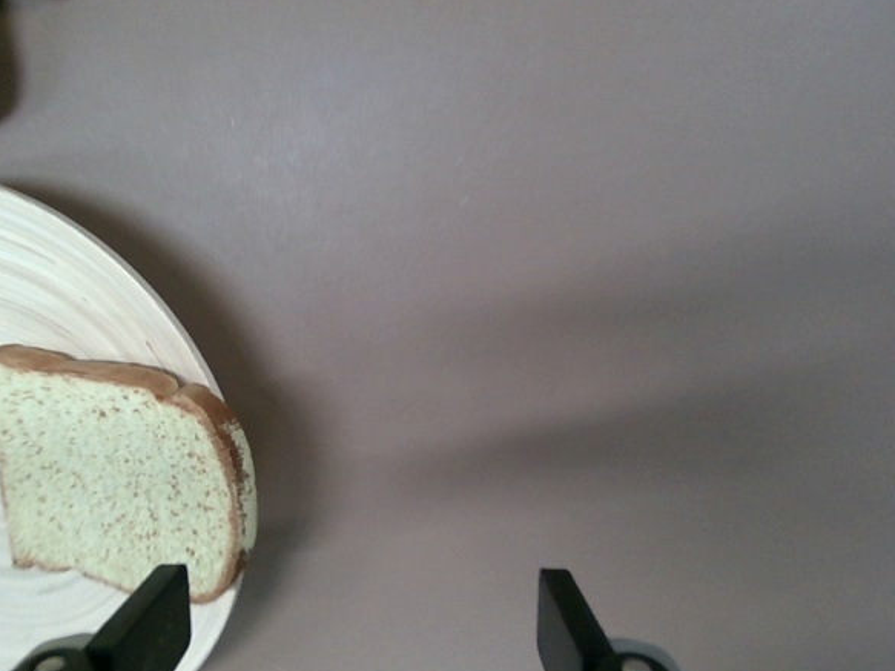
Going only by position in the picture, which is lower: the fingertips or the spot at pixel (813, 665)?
The spot at pixel (813, 665).
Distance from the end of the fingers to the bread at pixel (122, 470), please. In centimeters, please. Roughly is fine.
Around 15 cm.
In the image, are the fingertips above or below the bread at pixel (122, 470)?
Below.
